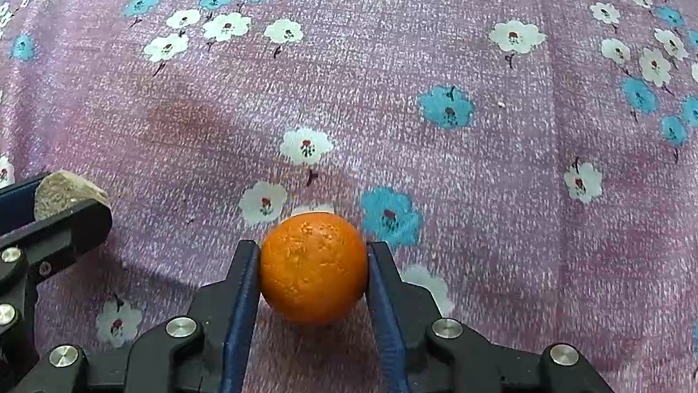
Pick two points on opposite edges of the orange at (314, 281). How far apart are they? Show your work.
True span ≈ 3.3 cm
Opposite edges: (312, 211), (316, 324)
Span in pixels = √((316 − 312)² + (324 − 211)²) = 113 px
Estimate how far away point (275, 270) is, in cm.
10.9
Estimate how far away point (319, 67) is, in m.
0.181
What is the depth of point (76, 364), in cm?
6.2
